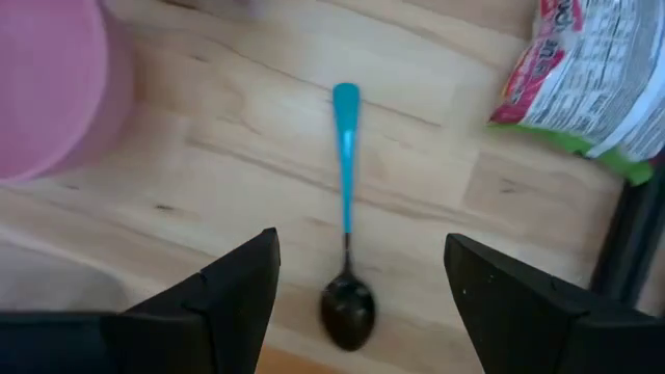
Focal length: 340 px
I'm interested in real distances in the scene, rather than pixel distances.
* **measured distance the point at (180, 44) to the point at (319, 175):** 149 millimeters
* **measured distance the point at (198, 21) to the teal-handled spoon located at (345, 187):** 172 millimeters
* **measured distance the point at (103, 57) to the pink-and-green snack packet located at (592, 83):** 295 millimeters
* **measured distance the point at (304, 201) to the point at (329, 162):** 35 millimeters
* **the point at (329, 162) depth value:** 259 millimeters
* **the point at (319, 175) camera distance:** 260 millimeters
